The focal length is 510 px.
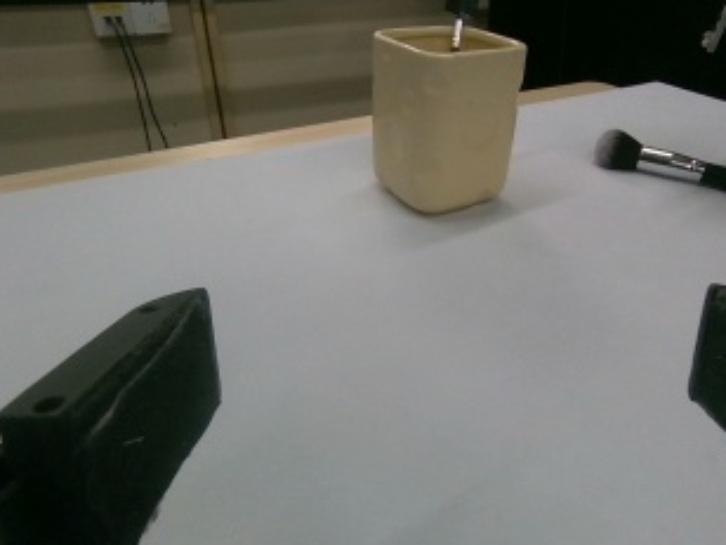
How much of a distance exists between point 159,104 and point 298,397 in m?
1.39

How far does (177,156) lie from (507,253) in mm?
341

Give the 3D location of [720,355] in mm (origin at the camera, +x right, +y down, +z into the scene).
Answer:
(60, 14, 81)

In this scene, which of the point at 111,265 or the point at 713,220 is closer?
the point at 111,265

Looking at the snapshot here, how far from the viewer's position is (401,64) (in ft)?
1.02

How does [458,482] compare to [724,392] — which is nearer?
[724,392]

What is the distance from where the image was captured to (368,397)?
223 mm

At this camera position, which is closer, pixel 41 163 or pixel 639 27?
pixel 639 27

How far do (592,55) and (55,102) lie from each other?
4.488 feet

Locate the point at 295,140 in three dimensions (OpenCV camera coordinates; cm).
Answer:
(-6.8, -13.7, 53.7)

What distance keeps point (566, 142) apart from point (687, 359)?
0.30 metres

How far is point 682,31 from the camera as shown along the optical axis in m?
1.07

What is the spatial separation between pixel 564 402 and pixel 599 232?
16.5 centimetres

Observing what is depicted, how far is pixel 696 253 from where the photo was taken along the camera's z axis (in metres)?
0.32

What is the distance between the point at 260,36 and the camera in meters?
1.48

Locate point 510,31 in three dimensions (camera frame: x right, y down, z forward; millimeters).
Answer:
(411, -669, 1390)

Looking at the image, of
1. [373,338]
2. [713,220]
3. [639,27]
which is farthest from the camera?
[639,27]

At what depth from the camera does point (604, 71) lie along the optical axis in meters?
1.30

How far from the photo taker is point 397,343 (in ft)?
0.82

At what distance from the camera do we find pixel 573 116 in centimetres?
54.0

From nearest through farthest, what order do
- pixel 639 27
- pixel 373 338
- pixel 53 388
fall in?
pixel 53 388, pixel 373 338, pixel 639 27

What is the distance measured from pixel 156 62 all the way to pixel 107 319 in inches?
50.99

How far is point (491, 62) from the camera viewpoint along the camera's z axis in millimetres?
304
